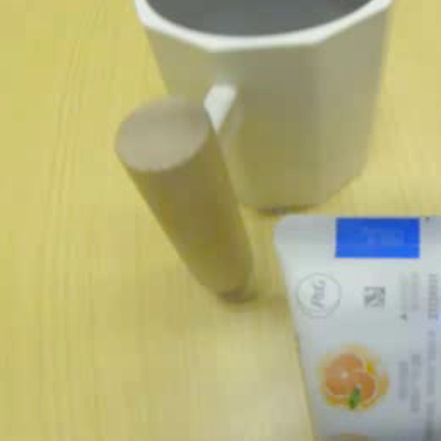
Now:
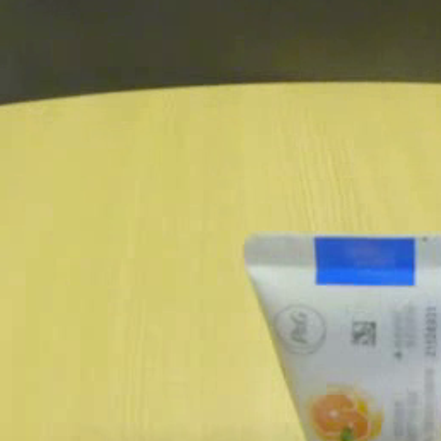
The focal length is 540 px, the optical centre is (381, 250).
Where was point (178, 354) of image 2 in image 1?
out of view
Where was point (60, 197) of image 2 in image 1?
out of view
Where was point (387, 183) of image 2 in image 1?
out of view
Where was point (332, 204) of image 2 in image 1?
out of view
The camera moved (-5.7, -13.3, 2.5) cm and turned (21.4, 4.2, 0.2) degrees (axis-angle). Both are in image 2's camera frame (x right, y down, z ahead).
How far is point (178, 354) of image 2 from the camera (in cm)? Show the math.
In image 1: out of view, so can't triangulate
Depth ≈ 27.2 cm
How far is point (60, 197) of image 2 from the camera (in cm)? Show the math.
In image 1: out of view, so can't triangulate
Depth ≈ 36.5 cm
